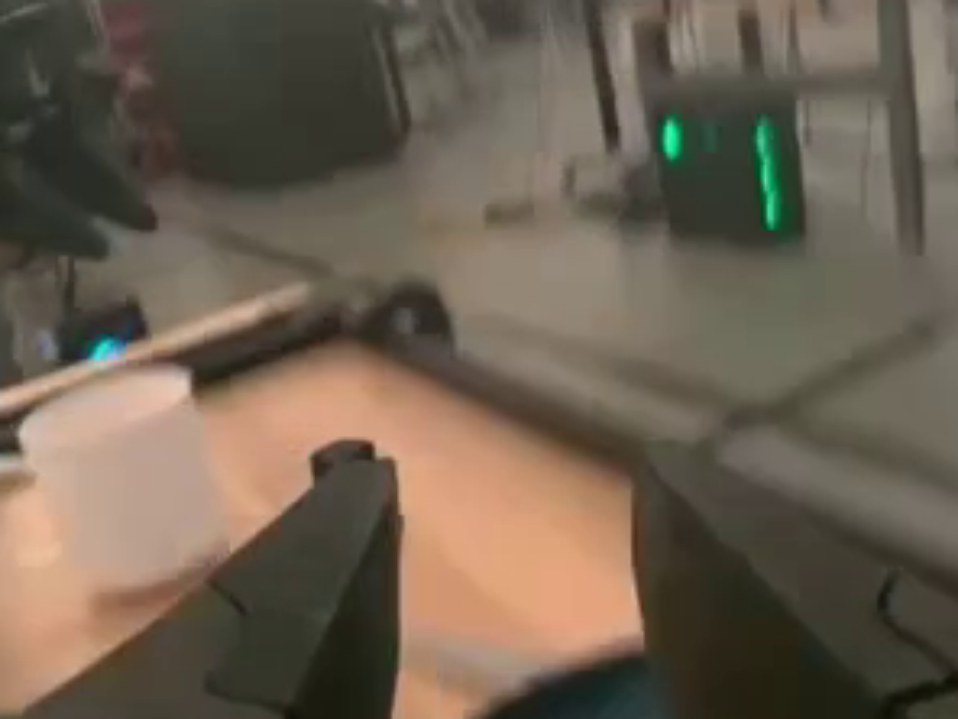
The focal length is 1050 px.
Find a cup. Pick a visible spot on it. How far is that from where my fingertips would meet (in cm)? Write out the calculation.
Where the fingertips would meet: pixel (531, 499), depth ≈ 10.9 cm
Cup: pixel (118, 461), depth ≈ 50.5 cm
Forward = object depth − fingertip depth = 50.5 − 10.9 = 39.6 cm
Right of the fingertips ≈ -16.1 cm
Down from the fingertips ≈ 4.9 cm
Straight-line distance = √(forward² + right² + down²) = √(39.6² + (-16.1)² + 4.9²) = 43.0 cm
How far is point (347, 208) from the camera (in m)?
5.09
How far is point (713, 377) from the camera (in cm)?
262.6
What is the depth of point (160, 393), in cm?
54.7
